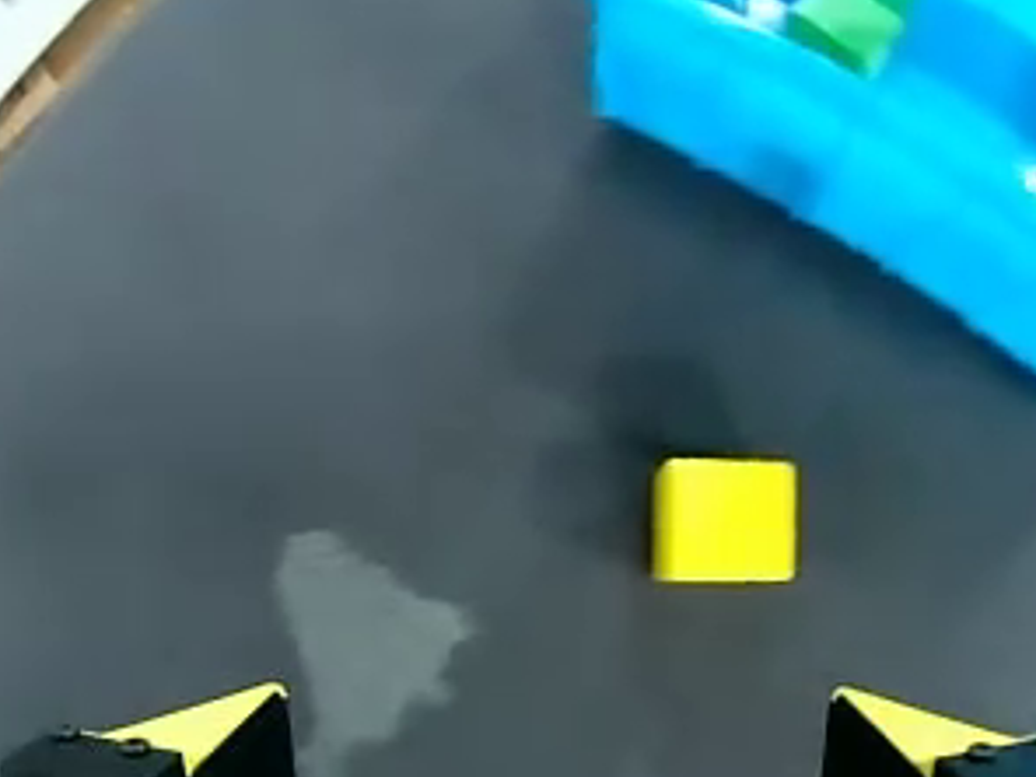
> Suppose the right side of the image were blacked out. Would the green cube at (852, 29) be hidden?
yes
> If a gradient fades the image to black at its top edge, which of the green cube at (852, 29) or the yellow cube at (726, 512) would be dimmed more?
the green cube
> If you spun the picture half a turn, which of the green cube at (852, 29) or the yellow cube at (726, 512) would sit lower in the frame?
the green cube
